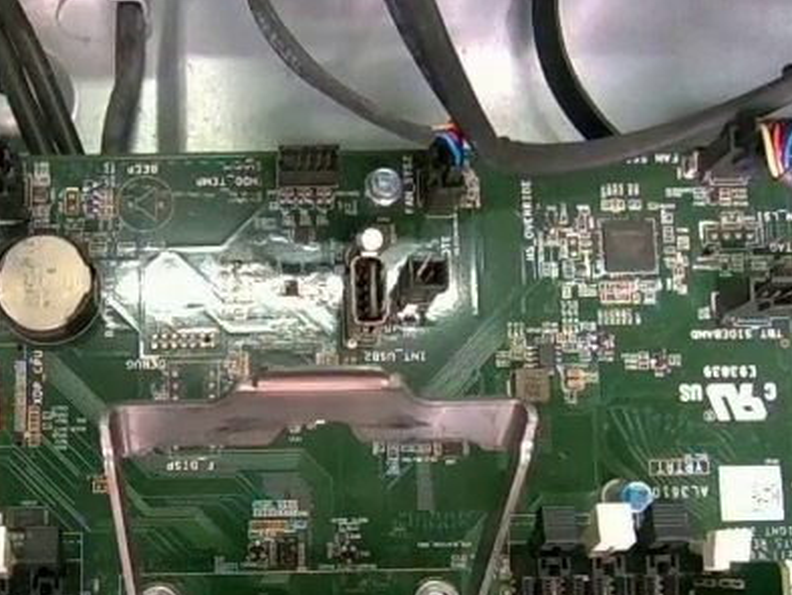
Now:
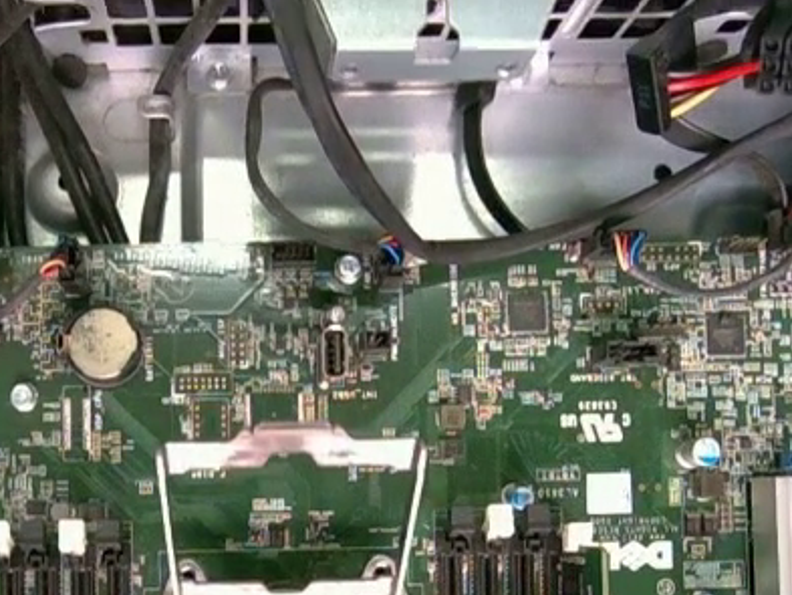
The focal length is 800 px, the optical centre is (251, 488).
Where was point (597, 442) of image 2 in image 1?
[732, 422]
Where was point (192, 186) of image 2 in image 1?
[172, 91]
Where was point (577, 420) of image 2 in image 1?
[702, 392]
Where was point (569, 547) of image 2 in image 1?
[714, 565]
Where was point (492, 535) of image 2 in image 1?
[603, 547]
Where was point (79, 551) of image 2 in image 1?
[0, 571]
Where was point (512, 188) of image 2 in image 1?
[597, 91]
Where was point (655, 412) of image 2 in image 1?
out of view
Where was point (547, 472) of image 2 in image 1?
[663, 464]
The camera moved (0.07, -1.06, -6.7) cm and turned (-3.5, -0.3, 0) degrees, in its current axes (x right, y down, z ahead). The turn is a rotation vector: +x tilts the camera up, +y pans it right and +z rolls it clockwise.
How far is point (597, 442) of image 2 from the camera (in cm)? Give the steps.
Match in image 1: (732, 422)
Lens distortion: small
Corrected for the turn = (732, 422) rotated by (3.5, 0.3, 0) degrees = (741, 372)
Disparity in x = 741 - 597 = 144 px
Pixels from centre = 741 - 251 = 490 px
Depth = (focal length * move right - pixels from centre * move ahead) / disparity = (800 * 0.07 - 490 * (-6.7)) / 144 = (56 - (-3283)) / 144 = 3339 / 144 = 23.2 cm
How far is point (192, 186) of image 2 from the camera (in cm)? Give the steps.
Match in image 1: (172, 91)
Lens distortion: small
Corrected for the turn = (172, 91) rotated by (3.5, 0.3, 0) degrees = (174, 28)
Disparity in y = 28 - 186 = -158 px
Pixels from centre = 28 - 488 = -460 px
Depth = (focal length * move down - pixels from centre * move ahead) / disparity = (800 * (-1.06) - (-460) * (-6.7)) / (-158) = (-848 - 3082) / (-158) = -3930 / (-158) = 24.9 cm
